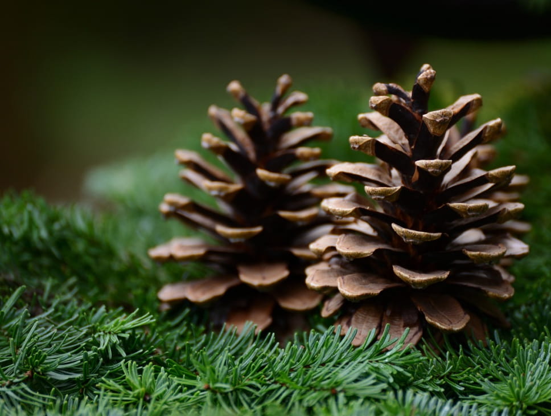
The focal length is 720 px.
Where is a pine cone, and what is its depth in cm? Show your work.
Pixel: (420, 221)
Edges: (406, 342), (434, 71)
Size in pixels = sqrt((434 - 406)^2 + (342 - 71)^2) = 272 px
Real size ≈ 7.5 cm
Distance = focal length * real size / size in pixels = 720 * 7.5 / 272 = 19.9 cm
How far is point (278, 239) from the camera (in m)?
0.23
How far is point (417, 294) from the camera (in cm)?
19.9
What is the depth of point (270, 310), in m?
0.22
